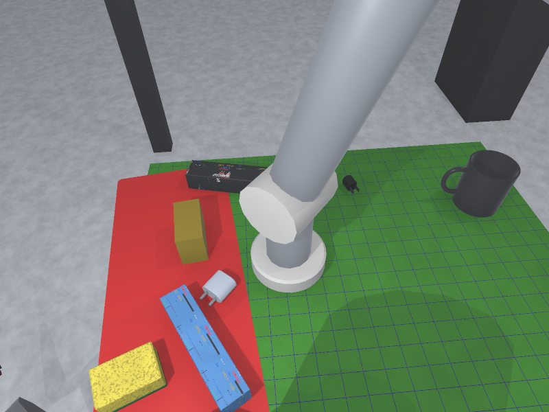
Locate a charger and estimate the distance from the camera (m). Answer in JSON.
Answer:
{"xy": [218, 287], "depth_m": 0.594}

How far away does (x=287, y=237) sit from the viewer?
50.3 centimetres

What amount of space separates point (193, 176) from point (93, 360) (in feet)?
2.830

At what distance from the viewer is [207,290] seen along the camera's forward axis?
0.598 meters

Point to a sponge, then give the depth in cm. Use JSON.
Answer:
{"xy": [127, 378], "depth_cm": 48.9}

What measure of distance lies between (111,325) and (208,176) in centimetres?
32.4

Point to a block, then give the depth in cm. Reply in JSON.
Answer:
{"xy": [190, 231], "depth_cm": 62.1}

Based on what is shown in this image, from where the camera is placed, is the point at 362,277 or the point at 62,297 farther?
the point at 62,297

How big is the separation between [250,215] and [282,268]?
127 mm

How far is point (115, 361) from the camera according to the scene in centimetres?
50.4

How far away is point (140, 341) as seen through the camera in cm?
56.1

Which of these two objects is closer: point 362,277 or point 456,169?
point 362,277

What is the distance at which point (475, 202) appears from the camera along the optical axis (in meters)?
0.699

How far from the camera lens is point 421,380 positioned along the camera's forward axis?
0.516 metres

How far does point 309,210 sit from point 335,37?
0.238 metres

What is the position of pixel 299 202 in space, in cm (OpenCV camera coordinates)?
(3.2, -0.5, 47.7)

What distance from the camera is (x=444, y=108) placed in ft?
7.264

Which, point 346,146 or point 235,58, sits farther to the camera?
point 235,58

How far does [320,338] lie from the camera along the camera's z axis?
0.559 meters

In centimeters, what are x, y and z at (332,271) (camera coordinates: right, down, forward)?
(10.1, 11.4, 64.0)
